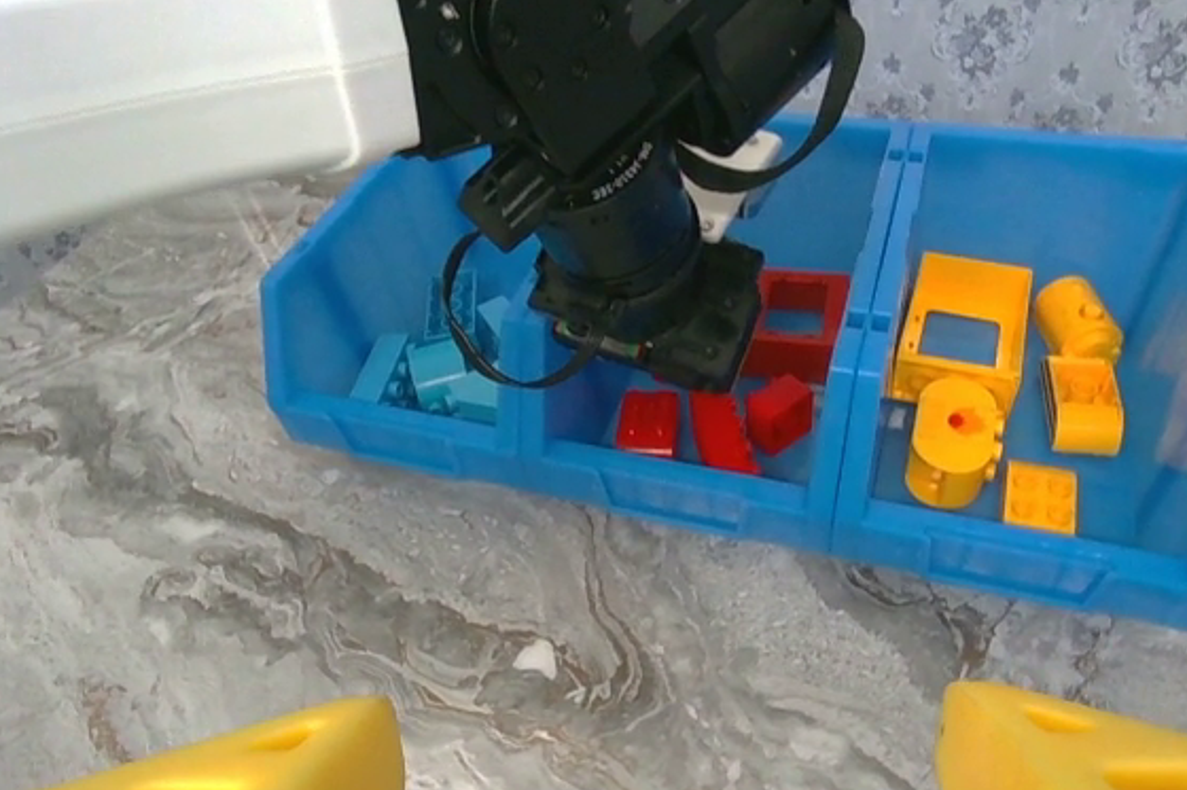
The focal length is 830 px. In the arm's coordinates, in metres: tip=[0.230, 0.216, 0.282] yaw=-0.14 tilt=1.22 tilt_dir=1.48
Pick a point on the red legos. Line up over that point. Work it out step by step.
Red legos: pixel (709, 426)
Going straight down, the gripper lands: below the picture
Error right in the picture ~ -0.003 m
Error up in the picture ~ 0.262 m
Picture right, in the arm's axes = (cos(yaw), sin(yaw)) = (cos(-0.14), sin(-0.14)) = (0.990, -0.140)
Picture up, in the arm's axes = (-sin(yaw), cos(yaw)) = (0.140, 0.990)
Move = error right * picture right + error up * picture up = -0.003 * (0.990, -0.140) + 0.262 * (0.140, 0.990) = (0.034, 0.260) m
New position = tip + move = (0.230, 0.216) + (0.034, 0.260) = (0.264, 0.476) m
Length of the move = sqrt(0.034**2 + 0.260**2) = 0.262 m
Lined up before the move (within 0.02 m)? 0.262 >= 0.02, so no
